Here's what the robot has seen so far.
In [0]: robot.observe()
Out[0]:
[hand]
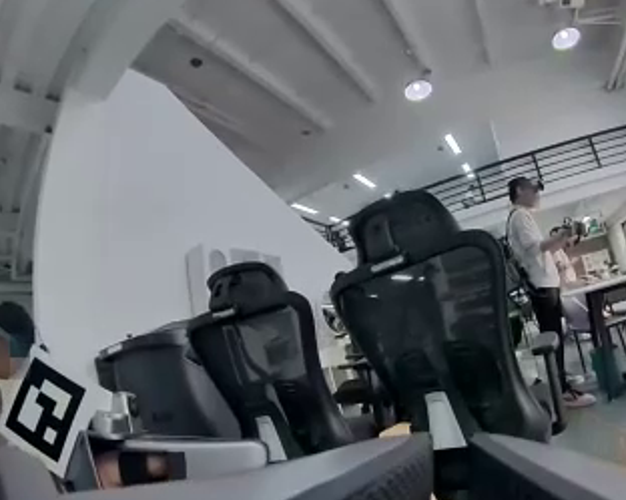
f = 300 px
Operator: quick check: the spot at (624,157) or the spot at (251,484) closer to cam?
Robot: spot at (251,484)
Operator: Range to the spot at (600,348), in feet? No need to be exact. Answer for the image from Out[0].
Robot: 4
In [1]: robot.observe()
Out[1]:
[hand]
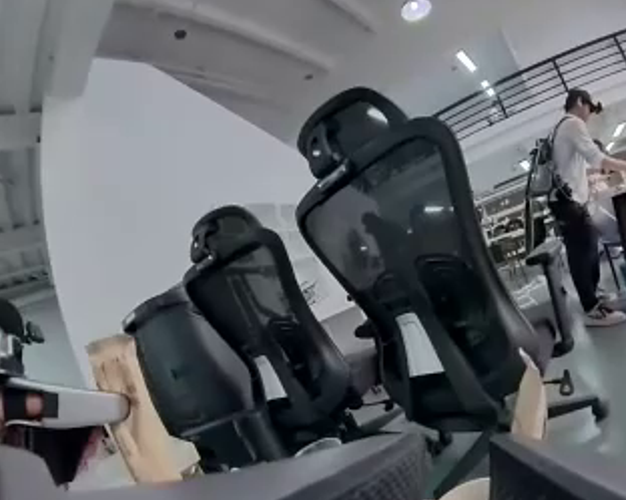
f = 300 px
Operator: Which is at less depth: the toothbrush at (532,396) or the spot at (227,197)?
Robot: toothbrush at (532,396)
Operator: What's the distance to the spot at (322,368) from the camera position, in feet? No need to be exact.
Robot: 3
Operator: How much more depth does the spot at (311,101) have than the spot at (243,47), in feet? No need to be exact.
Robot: 4
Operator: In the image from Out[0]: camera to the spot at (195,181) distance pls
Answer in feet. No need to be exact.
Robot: 11
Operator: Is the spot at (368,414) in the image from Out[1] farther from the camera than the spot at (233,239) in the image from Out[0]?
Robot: no
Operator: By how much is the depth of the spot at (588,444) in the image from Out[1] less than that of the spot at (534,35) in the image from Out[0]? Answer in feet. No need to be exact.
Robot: 12
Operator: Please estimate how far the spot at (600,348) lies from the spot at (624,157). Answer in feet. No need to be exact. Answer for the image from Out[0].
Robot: 17
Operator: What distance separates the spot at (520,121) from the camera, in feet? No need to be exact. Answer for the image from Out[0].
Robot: 16
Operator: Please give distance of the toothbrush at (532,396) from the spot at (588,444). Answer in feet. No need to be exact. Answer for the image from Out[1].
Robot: 3
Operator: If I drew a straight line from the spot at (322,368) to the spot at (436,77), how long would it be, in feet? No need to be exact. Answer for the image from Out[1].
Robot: 21
